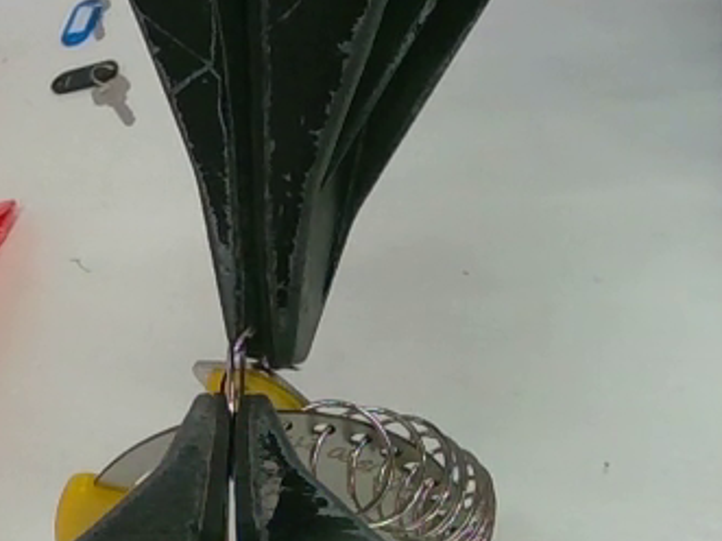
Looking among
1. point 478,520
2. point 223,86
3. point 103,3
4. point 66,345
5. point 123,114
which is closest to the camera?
point 223,86

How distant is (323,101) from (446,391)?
0.821 ft

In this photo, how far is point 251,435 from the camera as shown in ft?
0.393

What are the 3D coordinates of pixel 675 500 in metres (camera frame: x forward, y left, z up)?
(0.306, -0.107, -0.080)

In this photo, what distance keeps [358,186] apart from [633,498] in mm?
203

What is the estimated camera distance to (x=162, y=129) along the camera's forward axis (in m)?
0.493

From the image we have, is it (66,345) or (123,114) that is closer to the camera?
(66,345)

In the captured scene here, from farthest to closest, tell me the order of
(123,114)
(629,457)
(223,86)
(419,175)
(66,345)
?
(123,114) > (419,175) > (66,345) > (629,457) > (223,86)

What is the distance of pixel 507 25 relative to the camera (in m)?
0.489

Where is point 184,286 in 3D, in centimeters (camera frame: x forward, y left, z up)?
(41.1, 8.7, -0.8)

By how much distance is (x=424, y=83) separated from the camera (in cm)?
15.5

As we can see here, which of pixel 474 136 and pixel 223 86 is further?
pixel 474 136

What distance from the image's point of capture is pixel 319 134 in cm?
11.5

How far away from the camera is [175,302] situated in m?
0.406

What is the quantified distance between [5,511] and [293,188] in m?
0.293

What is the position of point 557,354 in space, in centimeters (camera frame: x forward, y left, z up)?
(35.0, -7.7, -3.4)

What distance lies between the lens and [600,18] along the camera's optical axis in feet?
1.558

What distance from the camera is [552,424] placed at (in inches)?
13.04

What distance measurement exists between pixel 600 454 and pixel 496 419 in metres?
0.039

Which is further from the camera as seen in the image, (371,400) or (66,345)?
(66,345)

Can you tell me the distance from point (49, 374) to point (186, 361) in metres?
0.071

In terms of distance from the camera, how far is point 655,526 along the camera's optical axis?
30.0 cm

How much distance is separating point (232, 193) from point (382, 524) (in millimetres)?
74
